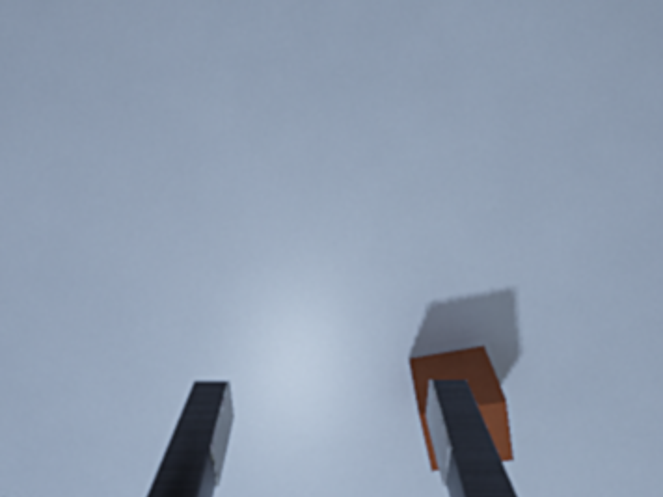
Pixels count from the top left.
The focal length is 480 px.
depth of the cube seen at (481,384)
In camera coordinates, the cube seen at (481,384) has a depth of 271 mm.
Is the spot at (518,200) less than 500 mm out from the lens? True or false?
true
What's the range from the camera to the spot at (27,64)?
The range from the camera to the spot at (27,64) is 230 mm.
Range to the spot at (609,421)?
The spot at (609,421) lies at roughly 324 mm from the camera.
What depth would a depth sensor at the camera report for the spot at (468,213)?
Relative to the camera, the spot at (468,213) sits at a depth of 260 mm.
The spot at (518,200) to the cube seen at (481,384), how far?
The spot at (518,200) and the cube seen at (481,384) are 103 mm apart.
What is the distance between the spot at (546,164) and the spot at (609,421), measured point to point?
A straight line from the spot at (546,164) to the spot at (609,421) would be 189 mm long.
